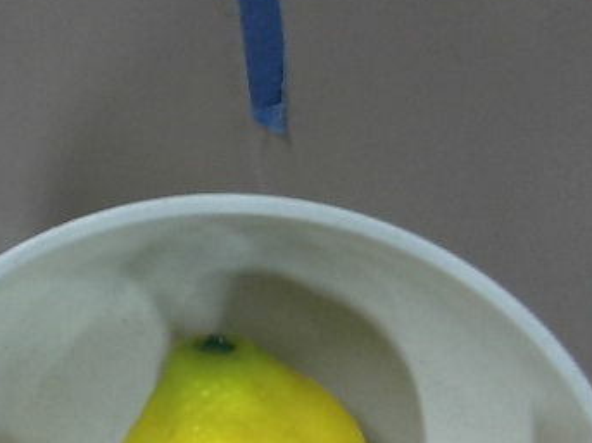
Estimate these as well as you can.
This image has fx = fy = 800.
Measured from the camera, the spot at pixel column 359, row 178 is 8.1 inches away.
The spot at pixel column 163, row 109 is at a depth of 7.9 inches.
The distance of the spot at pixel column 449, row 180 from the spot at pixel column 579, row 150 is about 1.3 inches.
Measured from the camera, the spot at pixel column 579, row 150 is 8.2 inches away.
